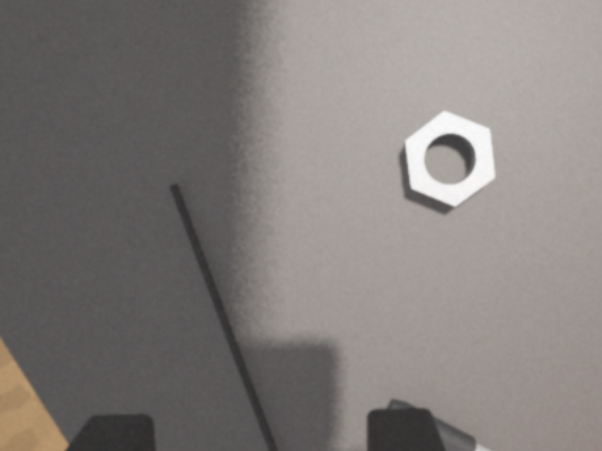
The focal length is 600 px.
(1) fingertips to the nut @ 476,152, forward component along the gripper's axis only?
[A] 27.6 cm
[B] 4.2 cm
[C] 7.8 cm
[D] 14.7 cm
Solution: [D]
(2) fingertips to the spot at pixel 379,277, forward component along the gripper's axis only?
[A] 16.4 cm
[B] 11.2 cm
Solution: [A]
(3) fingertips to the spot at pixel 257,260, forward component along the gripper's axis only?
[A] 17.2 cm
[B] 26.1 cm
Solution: [A]
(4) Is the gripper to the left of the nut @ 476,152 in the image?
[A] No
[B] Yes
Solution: [B]
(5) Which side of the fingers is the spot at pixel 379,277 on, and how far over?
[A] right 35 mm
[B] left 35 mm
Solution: [A]
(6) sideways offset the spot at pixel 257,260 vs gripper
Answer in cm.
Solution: left 1.8 cm
